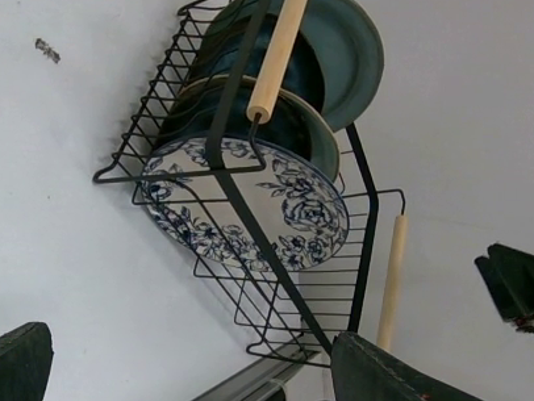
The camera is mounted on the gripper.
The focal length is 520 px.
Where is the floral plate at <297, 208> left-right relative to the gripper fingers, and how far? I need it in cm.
Estimate: 8.8 cm right.
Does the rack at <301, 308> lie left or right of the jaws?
Confirmed: right.
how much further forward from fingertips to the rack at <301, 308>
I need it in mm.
About 257 mm along the axis.
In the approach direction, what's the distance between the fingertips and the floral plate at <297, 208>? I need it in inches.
Still 11.2 in.
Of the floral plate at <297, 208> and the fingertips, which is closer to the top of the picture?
The floral plate at <297, 208> is closer to the top edge than the fingertips.
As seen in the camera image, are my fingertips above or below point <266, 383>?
In the camera image, the fingertips are above point <266, 383>.
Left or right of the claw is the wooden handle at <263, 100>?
Easy: right.
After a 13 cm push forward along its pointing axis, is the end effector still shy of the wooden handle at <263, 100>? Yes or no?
yes
